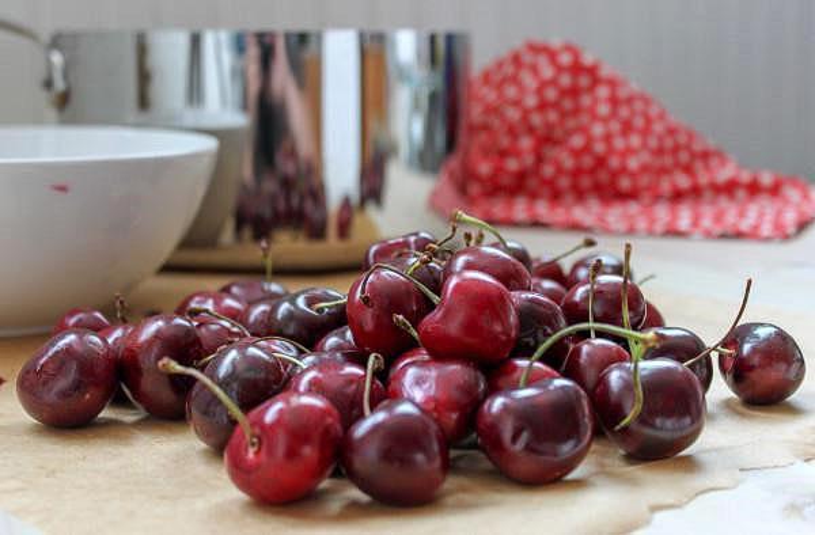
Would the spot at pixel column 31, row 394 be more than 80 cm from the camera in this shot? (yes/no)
no

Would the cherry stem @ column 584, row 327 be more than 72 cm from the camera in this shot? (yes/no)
no

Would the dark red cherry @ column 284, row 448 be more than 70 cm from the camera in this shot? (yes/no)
no

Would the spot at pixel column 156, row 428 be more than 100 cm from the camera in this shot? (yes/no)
no

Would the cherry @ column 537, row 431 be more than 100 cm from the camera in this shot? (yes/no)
no

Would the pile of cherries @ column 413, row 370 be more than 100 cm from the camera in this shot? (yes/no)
no

